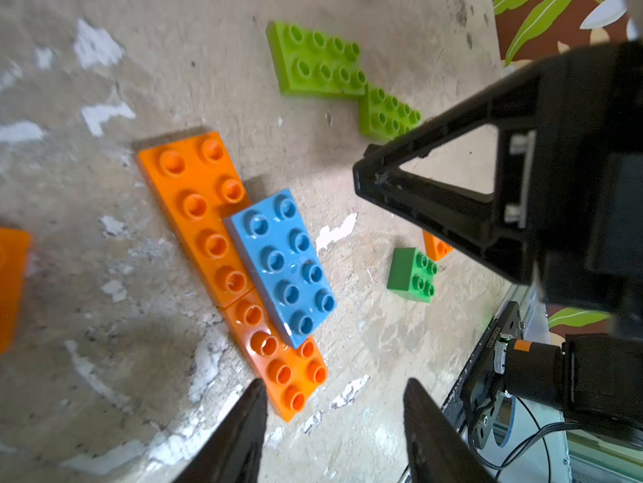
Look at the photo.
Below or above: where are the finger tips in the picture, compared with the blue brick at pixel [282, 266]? Below
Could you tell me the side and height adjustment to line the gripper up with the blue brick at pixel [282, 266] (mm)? left: 25, up: 23
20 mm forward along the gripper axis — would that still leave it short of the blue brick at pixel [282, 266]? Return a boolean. True
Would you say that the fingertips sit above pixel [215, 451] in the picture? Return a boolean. True
